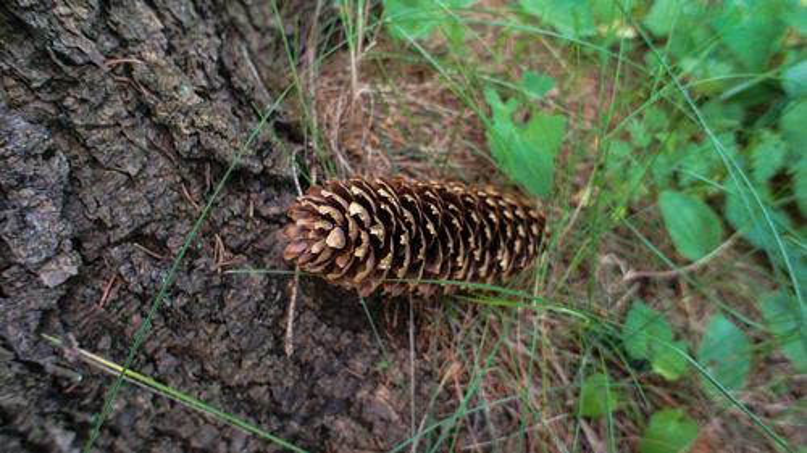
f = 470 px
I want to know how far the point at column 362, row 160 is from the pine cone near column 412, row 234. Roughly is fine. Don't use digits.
three inches
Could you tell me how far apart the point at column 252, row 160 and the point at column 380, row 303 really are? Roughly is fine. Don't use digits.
three inches
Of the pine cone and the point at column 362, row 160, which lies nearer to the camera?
the pine cone
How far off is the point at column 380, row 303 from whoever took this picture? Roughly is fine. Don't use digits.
nine inches
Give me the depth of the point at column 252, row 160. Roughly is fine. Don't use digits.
eight inches
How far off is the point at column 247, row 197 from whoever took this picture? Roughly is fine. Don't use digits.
eight inches
